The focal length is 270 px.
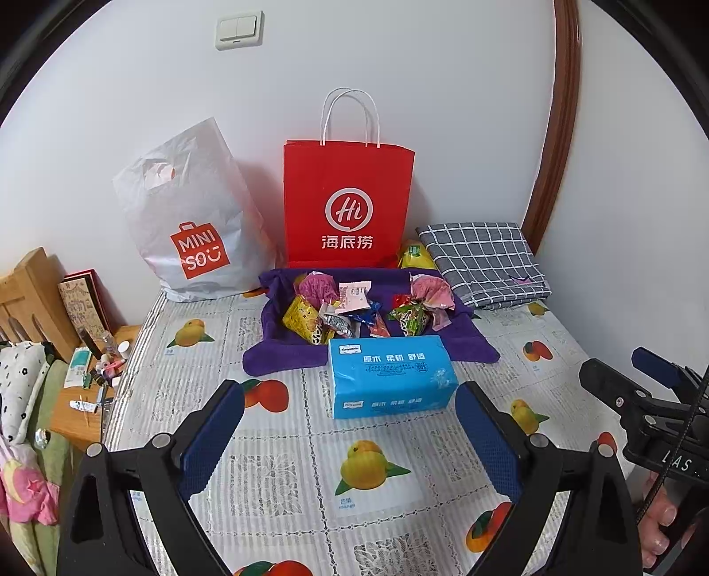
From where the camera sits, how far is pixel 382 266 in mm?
543

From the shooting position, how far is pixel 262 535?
191 millimetres

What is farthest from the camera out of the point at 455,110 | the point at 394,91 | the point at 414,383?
the point at 455,110

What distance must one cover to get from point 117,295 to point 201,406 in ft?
1.797

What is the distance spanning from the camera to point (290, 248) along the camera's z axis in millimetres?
489

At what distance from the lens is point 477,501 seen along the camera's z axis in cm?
22.7

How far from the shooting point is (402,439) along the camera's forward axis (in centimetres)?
29.8

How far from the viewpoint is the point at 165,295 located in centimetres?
46.9

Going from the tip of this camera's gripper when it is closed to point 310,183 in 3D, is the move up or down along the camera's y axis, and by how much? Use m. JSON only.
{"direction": "up", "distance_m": 0.240}

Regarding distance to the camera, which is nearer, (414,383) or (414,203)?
(414,383)

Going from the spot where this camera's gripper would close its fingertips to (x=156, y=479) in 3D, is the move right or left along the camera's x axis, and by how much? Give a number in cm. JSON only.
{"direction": "left", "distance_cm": 5.0}

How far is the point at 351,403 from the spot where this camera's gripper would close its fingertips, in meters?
0.182

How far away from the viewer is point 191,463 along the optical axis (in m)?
0.060

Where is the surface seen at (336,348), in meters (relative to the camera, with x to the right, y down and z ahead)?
(-0.015, 0.050, 0.331)

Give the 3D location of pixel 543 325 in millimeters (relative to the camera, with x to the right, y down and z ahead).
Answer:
(427, 39, 488)

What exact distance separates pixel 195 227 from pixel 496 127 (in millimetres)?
684

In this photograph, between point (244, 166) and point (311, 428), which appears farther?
point (244, 166)

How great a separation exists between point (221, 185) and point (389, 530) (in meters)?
0.489

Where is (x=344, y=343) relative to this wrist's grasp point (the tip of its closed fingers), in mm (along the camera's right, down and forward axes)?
(-6, 10, 209)

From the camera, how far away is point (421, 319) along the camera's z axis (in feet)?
1.329

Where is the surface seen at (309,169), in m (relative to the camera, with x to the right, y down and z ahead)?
(-0.063, -0.224, 0.398)

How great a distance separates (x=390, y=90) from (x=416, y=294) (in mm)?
410

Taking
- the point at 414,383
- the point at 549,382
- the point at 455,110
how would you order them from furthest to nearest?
the point at 455,110, the point at 549,382, the point at 414,383

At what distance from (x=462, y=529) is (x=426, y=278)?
360 millimetres

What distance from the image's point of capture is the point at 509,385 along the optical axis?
365mm

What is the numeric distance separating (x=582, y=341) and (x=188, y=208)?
3.069ft

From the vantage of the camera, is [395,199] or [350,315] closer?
[350,315]
